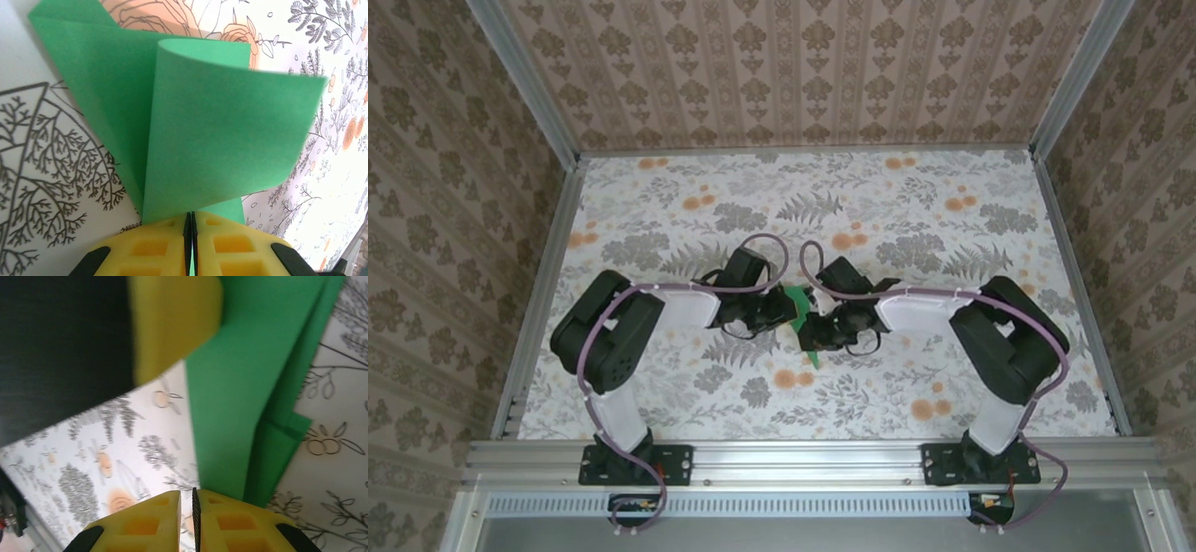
Relative to the jaws, the side-to-side position of the paper at (241, 391) is 1.8 cm right.
Looking through the camera, the paper at (241, 391) is about 7.8 cm away.
